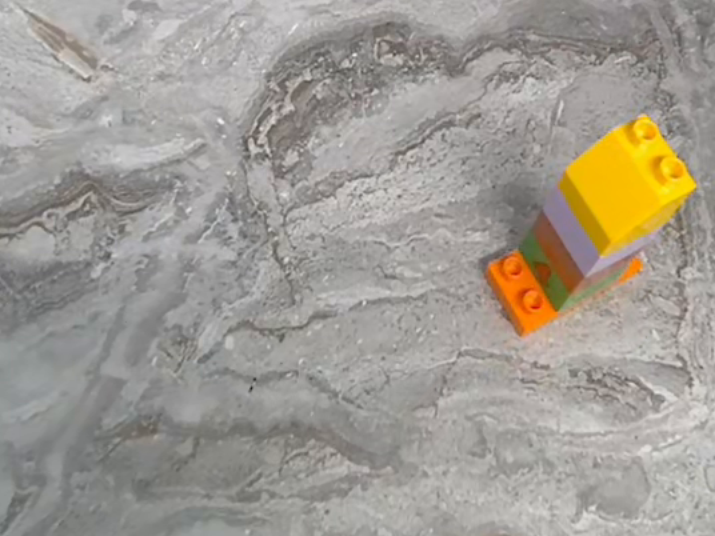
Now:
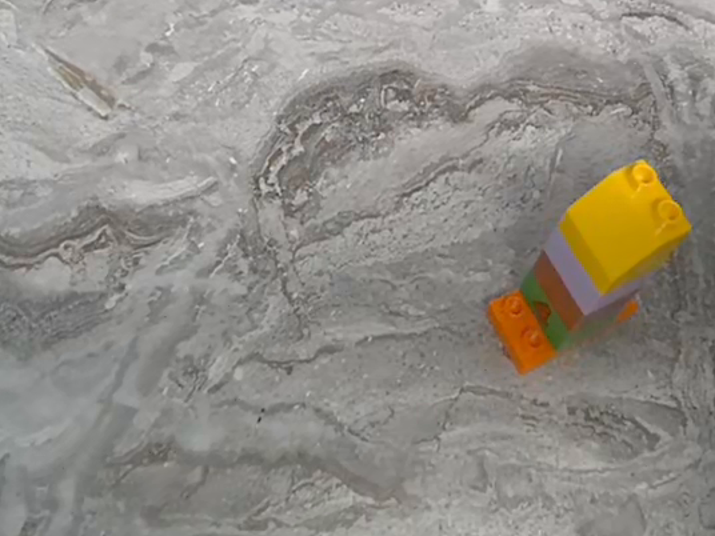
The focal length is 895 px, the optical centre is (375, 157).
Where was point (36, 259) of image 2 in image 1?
[19, 228]
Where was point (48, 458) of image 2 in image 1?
[35, 432]
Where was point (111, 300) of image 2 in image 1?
[97, 269]
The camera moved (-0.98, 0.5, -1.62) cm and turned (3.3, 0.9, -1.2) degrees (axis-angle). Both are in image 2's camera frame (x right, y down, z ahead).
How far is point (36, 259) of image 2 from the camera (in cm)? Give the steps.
Match in image 1: (19, 228)
Lens distortion: small
Corrected for the turn = (19, 228) rotated by (-3.3, -0.9, 1.2) degrees = (-2, 273)
Disparity in x = -2 − 36 = -38 px
Pixels from centre = -2 − 375 = -377 px
Depth = (focal length × move right − pixels from centre × move ahead) / disparity = (895 × (-0.98) − (-377) × (-1.62)) / (-38) = (-877.1 − 610.74) / (-38) = -1487.84 / (-38) = 39.2 cm
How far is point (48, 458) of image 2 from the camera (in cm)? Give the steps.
Match in image 1: (35, 432)
Lens distortion: small, but non-square pixels can throw off triangulation
Depth ≈ 35.4 cm
